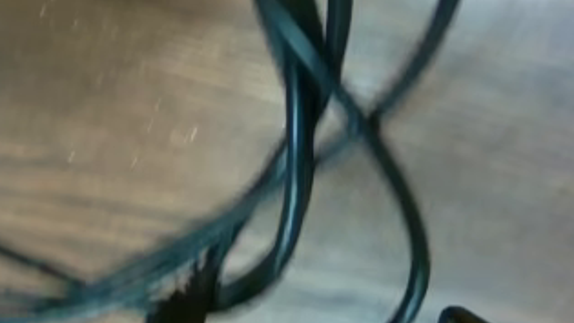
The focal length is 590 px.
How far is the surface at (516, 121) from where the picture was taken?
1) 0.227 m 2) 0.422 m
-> 1)
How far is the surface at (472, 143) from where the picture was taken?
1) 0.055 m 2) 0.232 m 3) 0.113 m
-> 2)
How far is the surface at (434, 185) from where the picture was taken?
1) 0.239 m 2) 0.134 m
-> 1)
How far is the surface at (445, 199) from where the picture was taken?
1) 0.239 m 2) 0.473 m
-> 1)
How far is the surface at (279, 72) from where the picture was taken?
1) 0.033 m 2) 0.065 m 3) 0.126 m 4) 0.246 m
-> 4)
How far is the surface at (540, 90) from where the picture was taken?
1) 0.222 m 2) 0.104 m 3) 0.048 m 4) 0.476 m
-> 1)
